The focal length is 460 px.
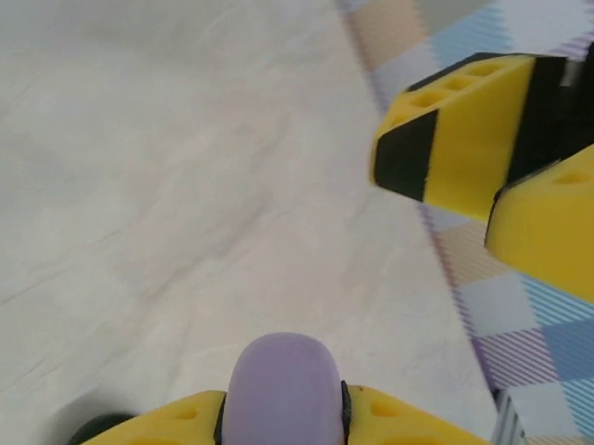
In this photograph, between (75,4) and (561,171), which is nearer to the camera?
(561,171)

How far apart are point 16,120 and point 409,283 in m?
0.429

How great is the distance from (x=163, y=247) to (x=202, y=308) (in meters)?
0.044

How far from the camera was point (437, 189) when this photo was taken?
5.82 inches

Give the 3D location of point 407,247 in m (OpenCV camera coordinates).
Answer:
(0.135, 0.031, 0.564)

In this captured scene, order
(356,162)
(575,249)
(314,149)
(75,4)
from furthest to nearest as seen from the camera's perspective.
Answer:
(356,162) → (314,149) → (75,4) → (575,249)

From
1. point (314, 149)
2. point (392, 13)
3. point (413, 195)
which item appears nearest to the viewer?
point (413, 195)

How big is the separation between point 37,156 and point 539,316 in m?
0.666

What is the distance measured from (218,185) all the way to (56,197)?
0.120 m

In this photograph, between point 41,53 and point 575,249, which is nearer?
point 575,249

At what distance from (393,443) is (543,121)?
0.429 feet

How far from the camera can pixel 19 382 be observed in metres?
0.185

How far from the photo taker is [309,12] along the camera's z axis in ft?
1.802

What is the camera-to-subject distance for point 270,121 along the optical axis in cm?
40.6

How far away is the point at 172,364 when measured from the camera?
0.247 metres

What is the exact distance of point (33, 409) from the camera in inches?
7.29

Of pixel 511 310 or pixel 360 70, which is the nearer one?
pixel 360 70

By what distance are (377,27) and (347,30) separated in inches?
3.24

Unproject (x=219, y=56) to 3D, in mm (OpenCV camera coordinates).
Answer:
(-63, -135, 376)

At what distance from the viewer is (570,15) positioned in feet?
1.874

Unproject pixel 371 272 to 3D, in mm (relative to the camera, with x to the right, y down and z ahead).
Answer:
(76, 51, 470)

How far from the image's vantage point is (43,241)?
8.39 inches

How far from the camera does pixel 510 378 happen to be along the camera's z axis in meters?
0.697
